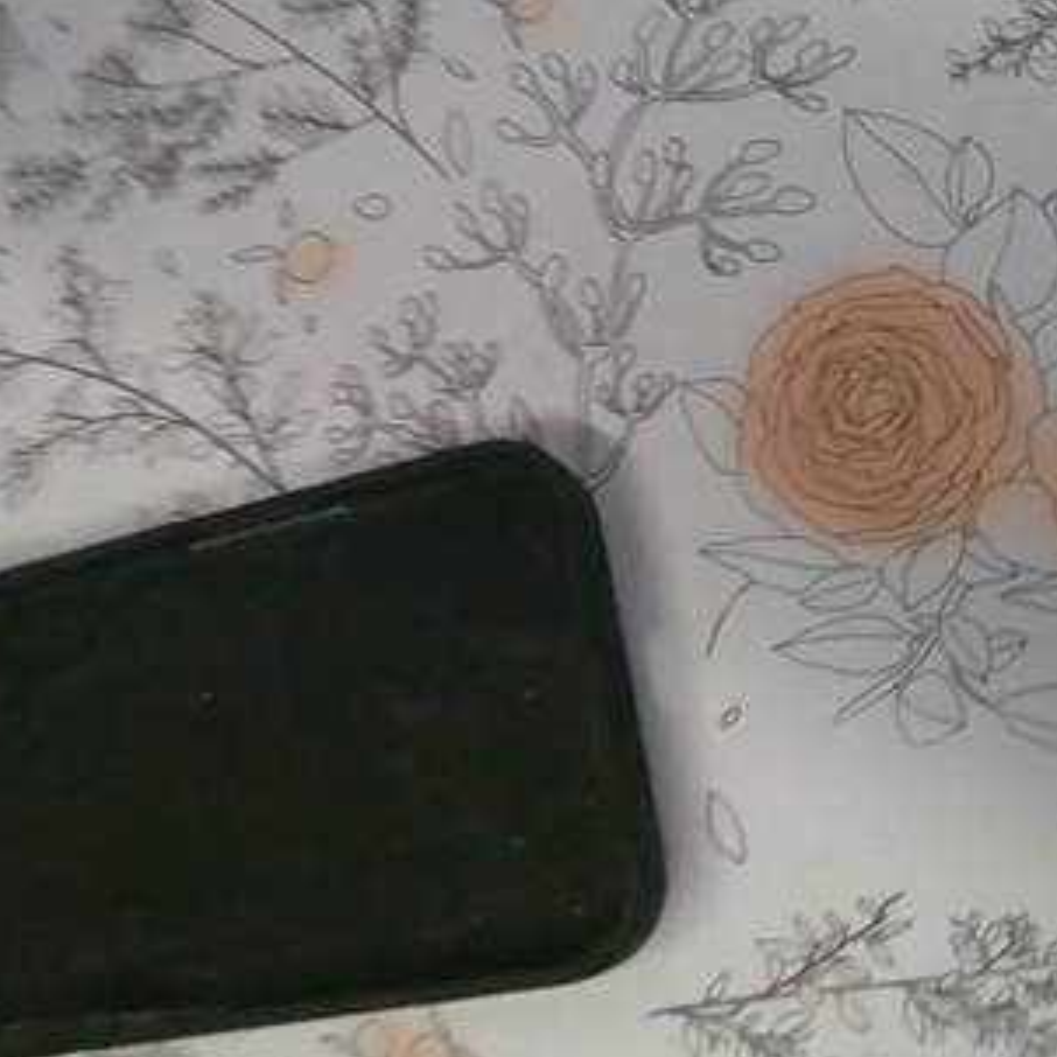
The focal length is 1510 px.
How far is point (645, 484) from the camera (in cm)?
21.8
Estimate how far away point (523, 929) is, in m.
0.208
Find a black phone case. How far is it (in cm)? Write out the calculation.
Position in the image: (292, 810)
Edges: (160, 531), (233, 1023)
Size in pixels = √((233 − 160)² + (1023 − 531)²) = 497 px
Actual size ≈ 7.7 cm
Depth = focal length × actual size / size in pixels = 1510 × 7.7 / 497 = 23.4 cm
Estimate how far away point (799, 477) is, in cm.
20.9
